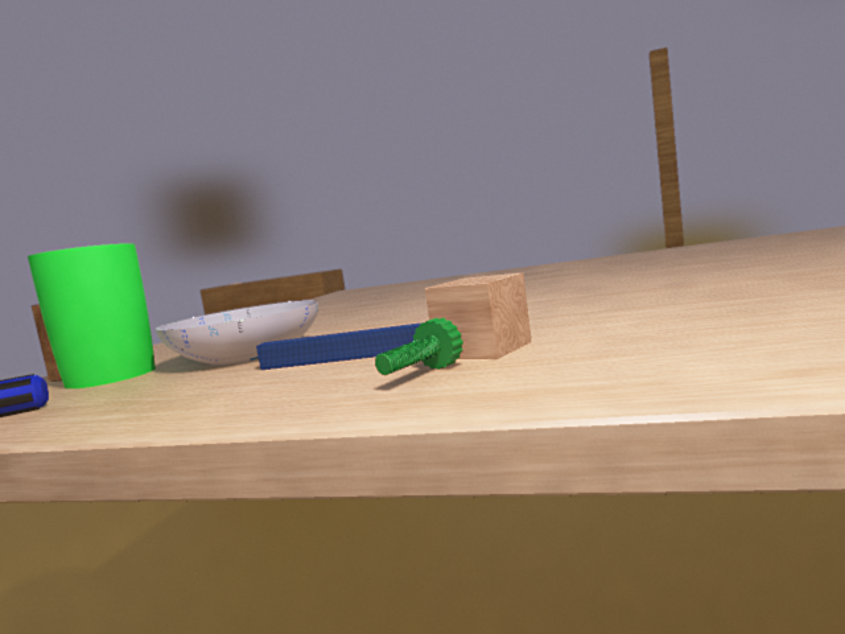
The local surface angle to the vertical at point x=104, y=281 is 1°.
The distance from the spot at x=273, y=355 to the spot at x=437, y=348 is 14.1 cm.
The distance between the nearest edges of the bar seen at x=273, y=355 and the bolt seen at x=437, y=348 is 4.2 cm.
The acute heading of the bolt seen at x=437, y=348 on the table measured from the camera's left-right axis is 53°.
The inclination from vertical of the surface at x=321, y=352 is 0°.
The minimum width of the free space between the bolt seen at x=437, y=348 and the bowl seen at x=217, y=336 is 14.1 cm.
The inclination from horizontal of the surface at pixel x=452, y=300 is 90°.
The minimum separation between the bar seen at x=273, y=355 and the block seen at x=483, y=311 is 0.9 cm.
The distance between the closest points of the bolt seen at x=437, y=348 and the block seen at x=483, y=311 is 1.4 cm.
